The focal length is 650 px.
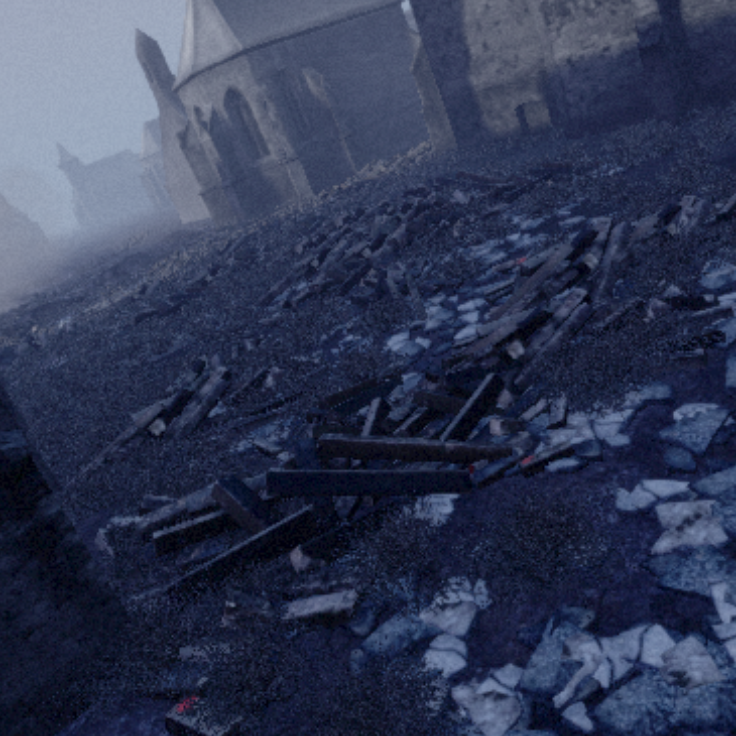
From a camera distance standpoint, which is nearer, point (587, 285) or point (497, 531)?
point (497, 531)

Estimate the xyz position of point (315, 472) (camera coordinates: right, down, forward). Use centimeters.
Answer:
(-50, 98, 638)

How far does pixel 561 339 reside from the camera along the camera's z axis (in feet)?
24.4

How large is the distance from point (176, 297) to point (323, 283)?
21.3 ft

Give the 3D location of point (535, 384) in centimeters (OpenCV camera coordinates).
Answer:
(185, 15, 708)

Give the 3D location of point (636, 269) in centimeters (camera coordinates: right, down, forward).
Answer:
(378, -142, 886)

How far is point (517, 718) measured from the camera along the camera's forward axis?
13.1ft

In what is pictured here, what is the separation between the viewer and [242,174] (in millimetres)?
31623

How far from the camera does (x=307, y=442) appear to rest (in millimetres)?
6986

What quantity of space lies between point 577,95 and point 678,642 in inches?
756

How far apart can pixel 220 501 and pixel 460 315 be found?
5.25 m

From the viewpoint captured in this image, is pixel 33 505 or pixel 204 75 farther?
pixel 204 75

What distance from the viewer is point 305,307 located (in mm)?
12831

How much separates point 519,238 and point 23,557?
10216mm

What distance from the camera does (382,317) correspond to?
10.7 metres

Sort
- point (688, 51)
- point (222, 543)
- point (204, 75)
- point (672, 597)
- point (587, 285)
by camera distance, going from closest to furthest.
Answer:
point (672, 597) → point (222, 543) → point (587, 285) → point (688, 51) → point (204, 75)

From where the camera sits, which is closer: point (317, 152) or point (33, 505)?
point (33, 505)

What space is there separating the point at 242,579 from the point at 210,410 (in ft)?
13.7

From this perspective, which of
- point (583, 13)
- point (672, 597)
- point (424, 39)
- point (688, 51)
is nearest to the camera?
point (672, 597)

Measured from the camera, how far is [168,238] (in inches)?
1469

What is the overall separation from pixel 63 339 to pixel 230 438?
546 inches

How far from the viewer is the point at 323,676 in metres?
4.99

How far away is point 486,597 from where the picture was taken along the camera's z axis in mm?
4938
